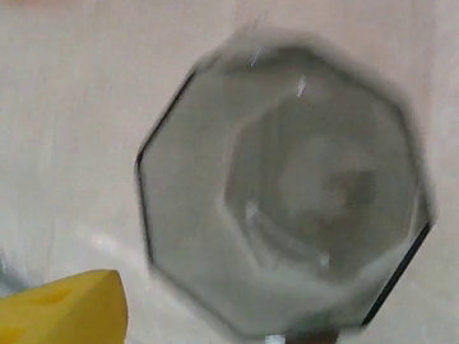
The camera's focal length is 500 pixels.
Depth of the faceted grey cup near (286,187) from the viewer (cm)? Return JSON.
{"estimate_cm": 13.3}
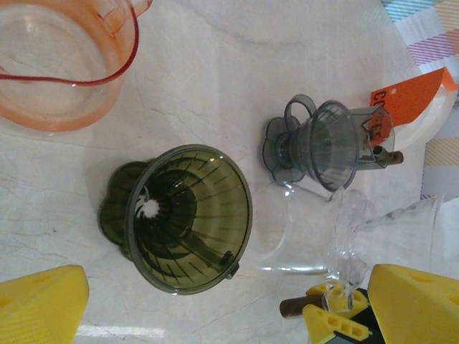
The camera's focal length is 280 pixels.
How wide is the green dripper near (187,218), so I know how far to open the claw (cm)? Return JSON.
{"estimate_cm": 12.0}
